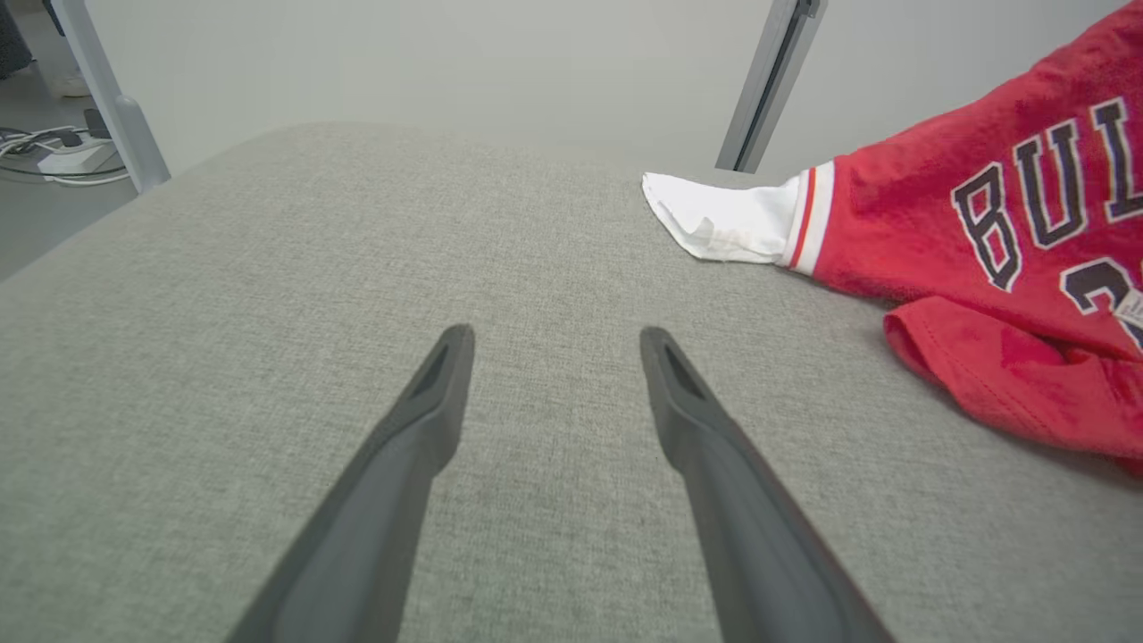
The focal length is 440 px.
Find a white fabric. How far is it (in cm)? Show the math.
Location: (728, 224)
Edge pixels: (657, 217), (792, 220)
Size in pixels = sqrt((792 - 657)^2 + (220 - 217)^2) = 135 px
Real size: about 8.0 cm
Distance = focal length * real size / size in pixels = 440 * 8.0 / 135 = 26.1 cm
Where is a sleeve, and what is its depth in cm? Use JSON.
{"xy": [1054, 394], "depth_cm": 17.5}
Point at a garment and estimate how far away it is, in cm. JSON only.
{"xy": [970, 220], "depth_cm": 22.2}
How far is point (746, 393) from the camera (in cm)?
18.1
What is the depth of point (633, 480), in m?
0.150
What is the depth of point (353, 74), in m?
0.646
